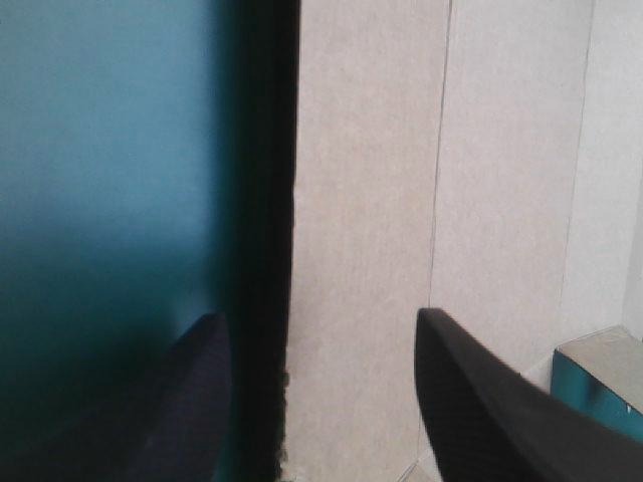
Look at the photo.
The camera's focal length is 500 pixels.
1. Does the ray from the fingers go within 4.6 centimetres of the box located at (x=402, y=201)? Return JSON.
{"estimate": true}
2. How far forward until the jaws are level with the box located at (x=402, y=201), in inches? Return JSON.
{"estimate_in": 3.1}
